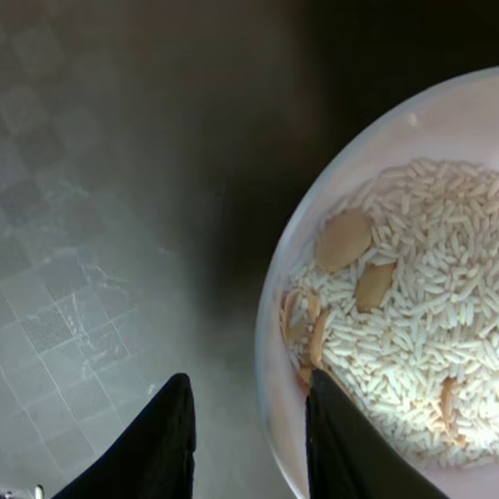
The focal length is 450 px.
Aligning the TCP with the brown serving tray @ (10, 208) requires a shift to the left.
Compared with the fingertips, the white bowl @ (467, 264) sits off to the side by 64 millimeters right.
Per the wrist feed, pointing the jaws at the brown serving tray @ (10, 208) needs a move up.
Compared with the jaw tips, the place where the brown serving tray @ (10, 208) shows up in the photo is higher.
